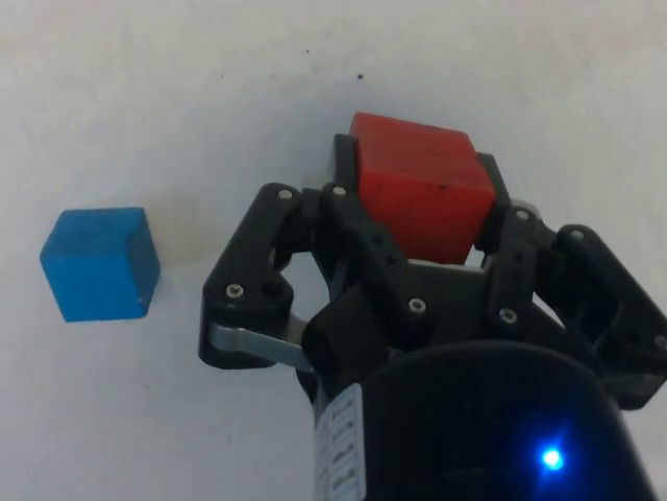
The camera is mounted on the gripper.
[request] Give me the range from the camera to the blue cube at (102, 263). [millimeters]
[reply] 357 millimeters
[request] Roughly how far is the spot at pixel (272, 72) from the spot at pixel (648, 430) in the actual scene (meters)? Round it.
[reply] 0.44 meters
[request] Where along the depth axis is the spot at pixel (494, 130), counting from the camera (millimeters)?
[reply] 372 millimeters
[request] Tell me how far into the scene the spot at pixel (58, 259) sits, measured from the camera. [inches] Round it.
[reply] 14 inches
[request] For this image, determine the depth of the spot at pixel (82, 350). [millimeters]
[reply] 468 millimeters
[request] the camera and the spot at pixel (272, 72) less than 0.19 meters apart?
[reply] Nope
